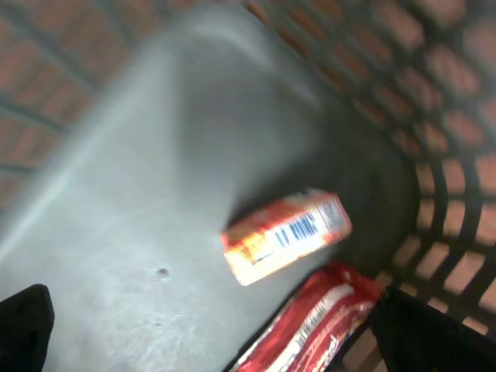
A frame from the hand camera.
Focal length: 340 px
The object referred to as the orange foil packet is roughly 8 cm long.
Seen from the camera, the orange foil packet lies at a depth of 20 cm.
